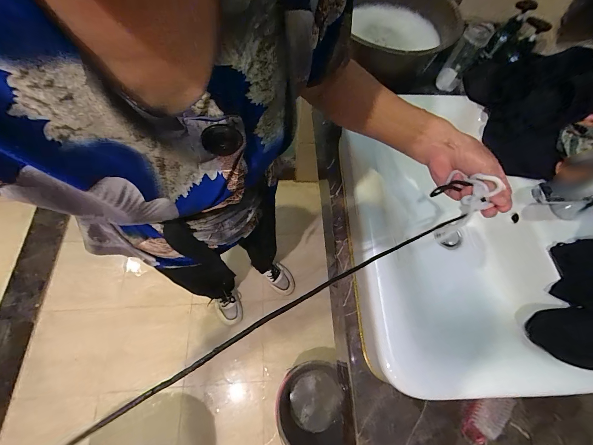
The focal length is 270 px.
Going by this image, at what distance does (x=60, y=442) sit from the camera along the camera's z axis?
880mm

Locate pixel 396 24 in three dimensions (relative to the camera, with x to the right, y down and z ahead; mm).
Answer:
(218, -433, 582)

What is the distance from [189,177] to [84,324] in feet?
3.845

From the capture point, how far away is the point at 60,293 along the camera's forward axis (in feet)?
3.614

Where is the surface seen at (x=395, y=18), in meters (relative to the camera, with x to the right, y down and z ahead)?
(0.216, -0.445, 0.582)

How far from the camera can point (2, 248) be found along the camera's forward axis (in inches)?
44.75

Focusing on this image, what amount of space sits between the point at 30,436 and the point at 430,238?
1402 mm

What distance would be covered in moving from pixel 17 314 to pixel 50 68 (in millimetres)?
1385

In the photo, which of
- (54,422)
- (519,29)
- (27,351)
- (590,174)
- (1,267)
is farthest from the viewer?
(1,267)

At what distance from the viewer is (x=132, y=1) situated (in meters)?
0.156

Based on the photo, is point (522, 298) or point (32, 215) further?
point (32, 215)

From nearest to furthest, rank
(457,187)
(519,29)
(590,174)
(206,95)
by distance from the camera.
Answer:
1. (206,95)
2. (457,187)
3. (590,174)
4. (519,29)

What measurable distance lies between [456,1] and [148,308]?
54.10 inches

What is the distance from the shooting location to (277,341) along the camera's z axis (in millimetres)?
1060

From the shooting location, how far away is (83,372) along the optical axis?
99.0cm

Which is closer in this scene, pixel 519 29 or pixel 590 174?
pixel 590 174

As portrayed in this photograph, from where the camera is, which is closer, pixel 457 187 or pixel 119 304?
pixel 457 187

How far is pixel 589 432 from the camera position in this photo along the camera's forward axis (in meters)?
0.426

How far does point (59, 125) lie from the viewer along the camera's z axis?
0.189m

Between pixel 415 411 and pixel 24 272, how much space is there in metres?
1.512

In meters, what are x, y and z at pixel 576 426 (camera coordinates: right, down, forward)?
(0.452, 0.329, 0.429)

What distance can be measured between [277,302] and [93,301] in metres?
0.759

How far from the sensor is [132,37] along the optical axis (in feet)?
0.550
